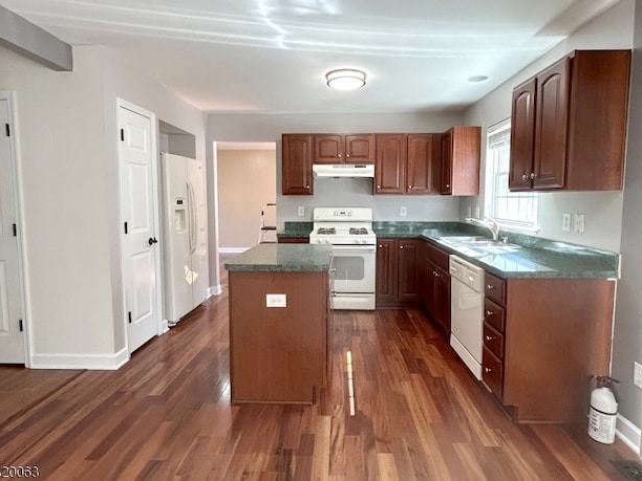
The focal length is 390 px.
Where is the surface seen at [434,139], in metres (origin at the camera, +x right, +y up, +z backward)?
(1.42, 1.26, -4.85)

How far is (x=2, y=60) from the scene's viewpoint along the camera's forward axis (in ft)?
9.39

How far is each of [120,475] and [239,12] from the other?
102 inches

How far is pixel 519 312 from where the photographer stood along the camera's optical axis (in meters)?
2.31

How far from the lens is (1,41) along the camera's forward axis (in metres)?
2.32

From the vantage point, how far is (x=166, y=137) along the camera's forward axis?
4773mm

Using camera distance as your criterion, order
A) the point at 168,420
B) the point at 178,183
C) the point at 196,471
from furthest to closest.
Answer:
the point at 178,183
the point at 168,420
the point at 196,471

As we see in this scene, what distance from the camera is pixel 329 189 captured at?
5.31 meters

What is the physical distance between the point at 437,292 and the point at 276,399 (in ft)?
6.92

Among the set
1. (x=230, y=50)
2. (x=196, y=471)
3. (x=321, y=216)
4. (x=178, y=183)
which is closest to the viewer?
(x=196, y=471)

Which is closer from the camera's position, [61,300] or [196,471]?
[196,471]

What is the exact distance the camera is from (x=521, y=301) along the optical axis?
230cm

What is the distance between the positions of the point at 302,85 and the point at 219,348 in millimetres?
2671

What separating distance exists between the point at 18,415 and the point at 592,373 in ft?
11.4

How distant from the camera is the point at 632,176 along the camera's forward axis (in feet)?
6.98

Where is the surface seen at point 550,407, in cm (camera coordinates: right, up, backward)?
(136, -99, -232)

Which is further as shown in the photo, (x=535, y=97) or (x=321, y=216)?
(x=321, y=216)

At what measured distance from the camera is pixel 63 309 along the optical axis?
3020mm

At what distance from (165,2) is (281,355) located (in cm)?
224

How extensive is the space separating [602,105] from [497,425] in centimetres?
194

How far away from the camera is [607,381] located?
2.18 meters

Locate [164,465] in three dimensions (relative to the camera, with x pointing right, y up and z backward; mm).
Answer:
(-785, -1129, -1930)

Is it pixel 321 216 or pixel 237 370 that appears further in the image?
pixel 321 216
